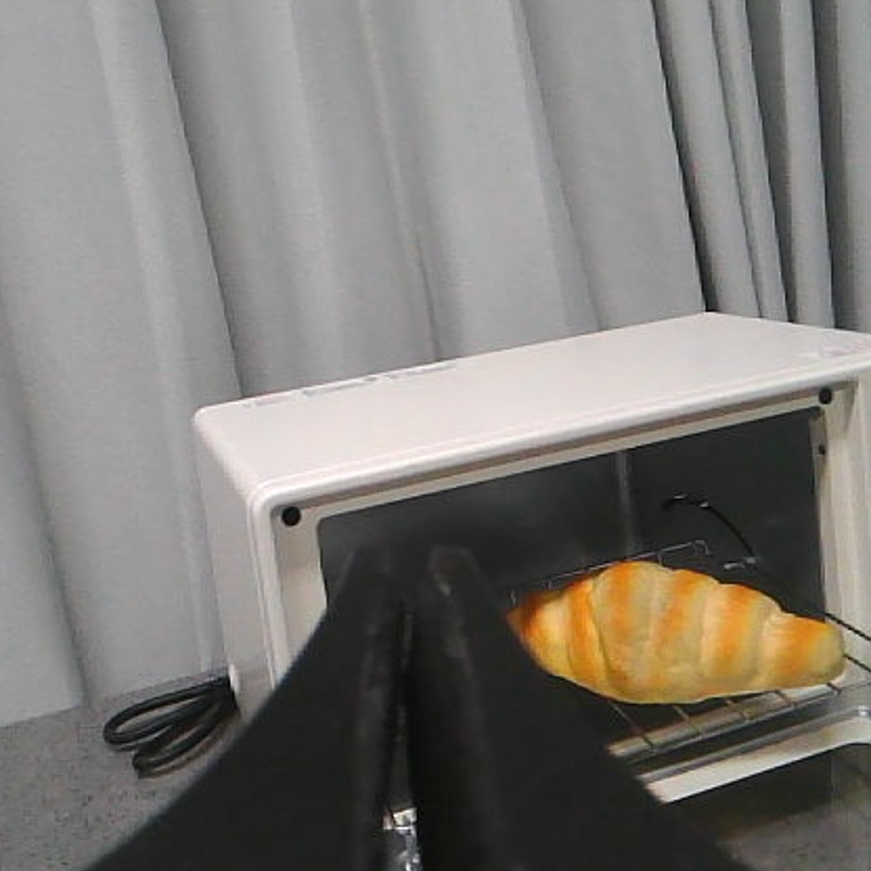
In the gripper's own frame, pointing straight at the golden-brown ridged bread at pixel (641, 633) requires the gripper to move down.
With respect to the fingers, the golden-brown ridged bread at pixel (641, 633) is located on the right.
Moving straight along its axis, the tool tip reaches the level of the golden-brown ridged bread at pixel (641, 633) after 27.9 centimetres.
